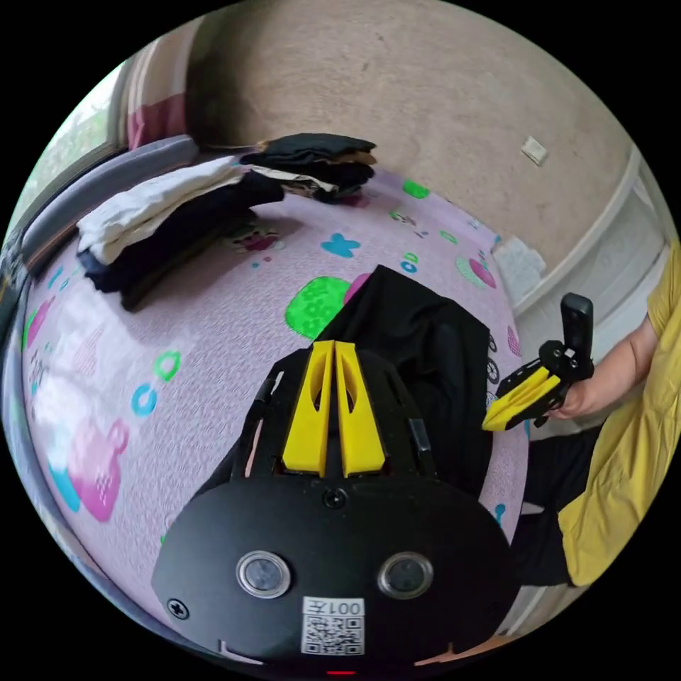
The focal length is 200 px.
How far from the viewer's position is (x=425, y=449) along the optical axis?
2.58 inches

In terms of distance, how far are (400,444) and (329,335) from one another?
18.3cm

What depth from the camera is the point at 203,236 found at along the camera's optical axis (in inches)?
9.80

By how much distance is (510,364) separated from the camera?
12.71 inches

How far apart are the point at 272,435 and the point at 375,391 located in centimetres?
4.8

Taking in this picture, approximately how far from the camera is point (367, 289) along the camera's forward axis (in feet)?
0.97

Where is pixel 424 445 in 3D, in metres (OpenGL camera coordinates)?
(0.031, -0.038, -0.067)

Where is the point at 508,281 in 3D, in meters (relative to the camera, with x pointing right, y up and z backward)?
(0.780, 0.304, -0.722)

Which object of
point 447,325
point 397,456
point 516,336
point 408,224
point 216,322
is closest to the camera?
point 397,456

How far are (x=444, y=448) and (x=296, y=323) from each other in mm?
239

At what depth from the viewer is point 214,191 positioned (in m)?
0.22

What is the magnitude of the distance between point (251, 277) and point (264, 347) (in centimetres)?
12.2

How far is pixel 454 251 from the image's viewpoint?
513 mm

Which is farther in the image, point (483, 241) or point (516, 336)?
point (483, 241)

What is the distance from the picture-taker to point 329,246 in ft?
1.16

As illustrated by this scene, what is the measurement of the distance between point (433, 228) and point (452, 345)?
52.0 centimetres

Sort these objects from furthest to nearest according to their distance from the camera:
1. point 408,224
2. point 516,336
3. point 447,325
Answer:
point 408,224
point 516,336
point 447,325

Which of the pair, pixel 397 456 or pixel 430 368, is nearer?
pixel 397 456

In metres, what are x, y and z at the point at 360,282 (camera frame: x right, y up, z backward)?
(0.028, 0.104, -0.318)

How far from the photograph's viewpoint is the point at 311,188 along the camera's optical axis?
41.3 cm

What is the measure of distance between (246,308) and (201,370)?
9.8cm

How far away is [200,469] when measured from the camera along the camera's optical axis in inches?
5.57

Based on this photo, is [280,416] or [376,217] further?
[376,217]
